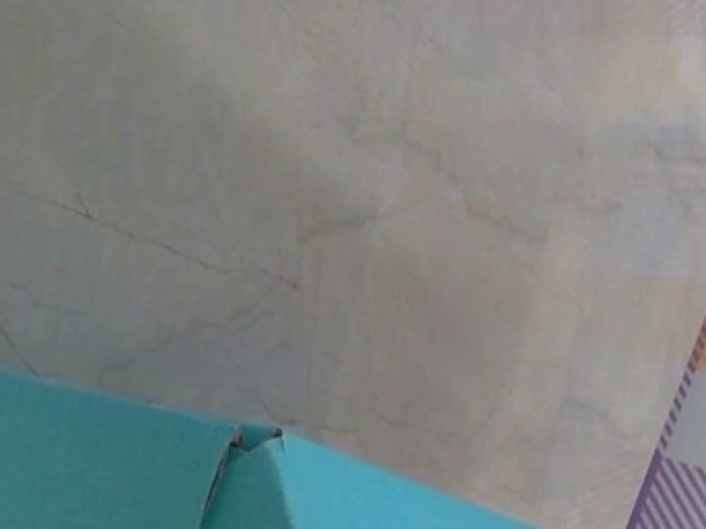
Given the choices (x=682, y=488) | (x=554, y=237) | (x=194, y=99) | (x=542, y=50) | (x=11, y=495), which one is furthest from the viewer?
(x=682, y=488)

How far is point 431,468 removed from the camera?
40.4 centimetres

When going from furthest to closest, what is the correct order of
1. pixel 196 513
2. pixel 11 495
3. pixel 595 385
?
pixel 595 385 > pixel 11 495 > pixel 196 513

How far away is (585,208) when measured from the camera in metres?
0.492

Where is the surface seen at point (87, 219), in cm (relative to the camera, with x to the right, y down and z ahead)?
(-7.6, -1.3, 22.3)

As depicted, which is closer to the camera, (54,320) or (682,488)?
(54,320)

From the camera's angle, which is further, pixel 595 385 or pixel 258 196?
pixel 595 385

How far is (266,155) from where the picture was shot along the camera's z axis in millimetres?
277

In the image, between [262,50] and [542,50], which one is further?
[542,50]

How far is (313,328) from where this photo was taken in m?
0.313

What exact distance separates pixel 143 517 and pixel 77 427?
0.022 m

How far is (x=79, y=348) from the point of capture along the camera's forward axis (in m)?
0.227

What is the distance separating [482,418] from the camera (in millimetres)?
437

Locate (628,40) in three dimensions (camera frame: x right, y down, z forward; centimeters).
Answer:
(15.4, -12.7, 49.8)

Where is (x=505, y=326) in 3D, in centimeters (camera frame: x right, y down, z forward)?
(7.8, 3.3, 43.8)

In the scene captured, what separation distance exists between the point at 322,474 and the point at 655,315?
0.554 meters

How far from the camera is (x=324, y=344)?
1.047ft

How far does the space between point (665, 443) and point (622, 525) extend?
132 millimetres

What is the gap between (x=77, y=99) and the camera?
21.5 centimetres

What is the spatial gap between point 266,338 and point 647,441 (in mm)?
467

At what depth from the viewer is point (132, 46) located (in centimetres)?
22.7

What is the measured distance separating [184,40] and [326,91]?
68 millimetres

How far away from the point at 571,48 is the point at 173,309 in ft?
0.917
